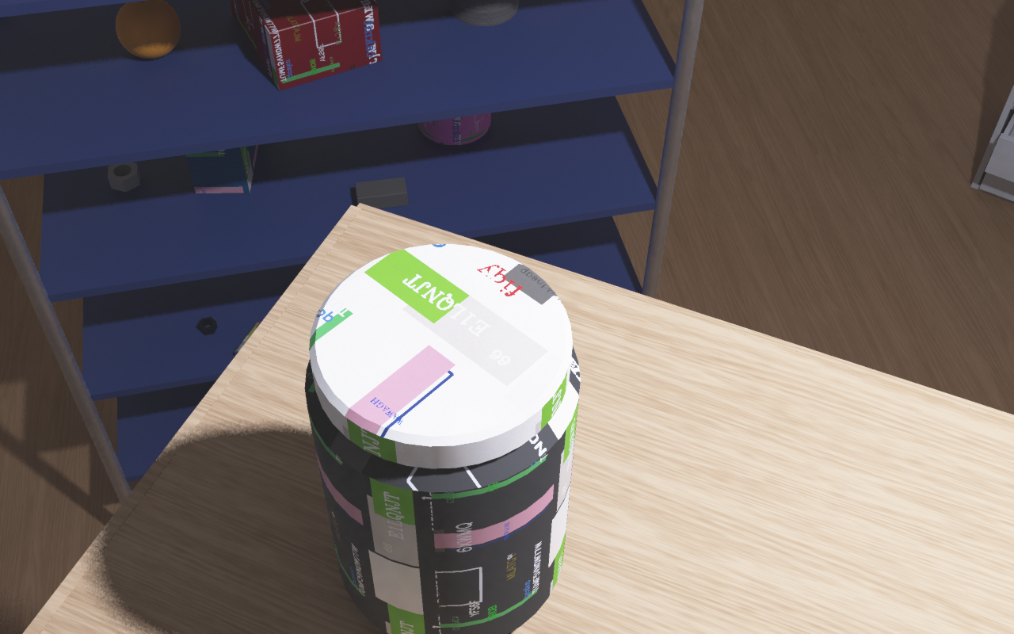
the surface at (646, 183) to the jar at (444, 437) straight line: 105 centimetres
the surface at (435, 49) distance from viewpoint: 122 centimetres
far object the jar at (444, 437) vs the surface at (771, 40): the surface at (771, 40)
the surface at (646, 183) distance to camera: 134 centimetres
